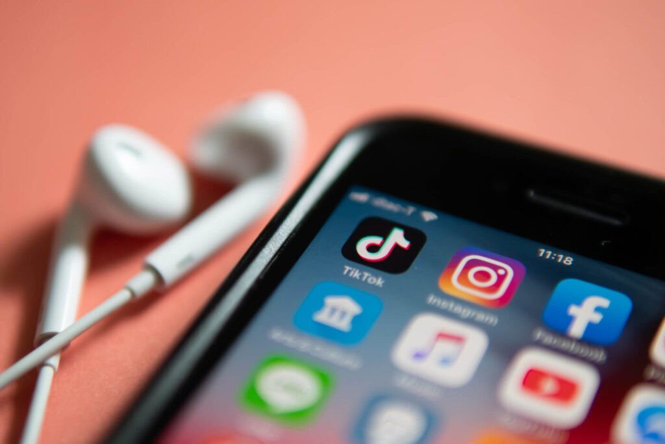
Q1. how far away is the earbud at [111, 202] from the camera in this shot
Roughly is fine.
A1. 14 cm

